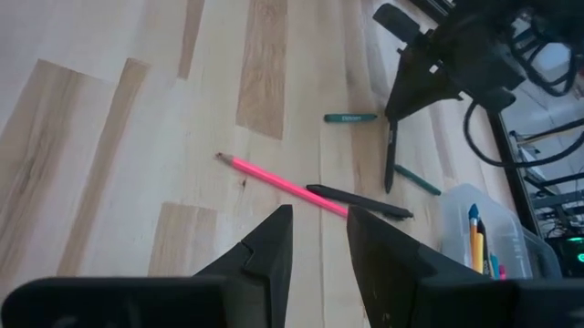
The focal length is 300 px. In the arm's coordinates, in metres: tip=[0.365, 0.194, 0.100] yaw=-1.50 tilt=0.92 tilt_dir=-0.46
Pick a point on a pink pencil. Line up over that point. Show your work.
Pink pencil: pixel (242, 165)
Going straight down, the gripper lands at: (211, 248)
Error right in the picture ≈ 0.018 m
Error up in the picture ≈ 0.064 m
Picture right, in the arm's axes = (cos(yaw), sin(yaw)) = (cos(-1.50), sin(-1.50)) = (0.071, -0.997)
Picture up, in the arm's axes = (-sin(yaw), cos(yaw)) = (0.997, 0.071)
Move = error right × picture right + error up × picture up = 0.018 × (0.071, -0.997) + 0.064 × (0.997, 0.071) = (0.065, -0.013) m
New position = tip + move = (0.365, 0.194) + (0.065, -0.013) = (0.430, 0.181) m
Length of the move = √(0.065² + (-0.013)²) = 0.066 m
Lined up before the move (within 0.02 m)? 0.066 ≥ 0.02, so no
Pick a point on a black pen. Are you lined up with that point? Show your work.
Black pen: pixel (325, 191)
Going straight down, the gripper lands at: (211, 248)
Error right in the picture ≈ 0.100 m
Error up in the picture ≈ 0.057 m
Picture right, in the arm's axes = (cos(yaw), sin(yaw)) = (cos(-1.50), sin(-1.50)) = (0.071, -0.997)
Picture up, in the arm's axes = (-sin(yaw), cos(yaw)) = (0.997, 0.071)
Move = error right × picture right + error up × picture up = 0.100 × (0.071, -0.997) + 0.057 × (0.997, 0.071) = (0.064, -0.096) m
New position = tip + move = (0.365, 0.194) + (0.064, -0.096) = (0.429, 0.098) m
Length of the move = √(0.064² + (-0.096)²) = 0.115 m
Lined up (within 0.02 m)? 0.115 ≥ 0.02, so no
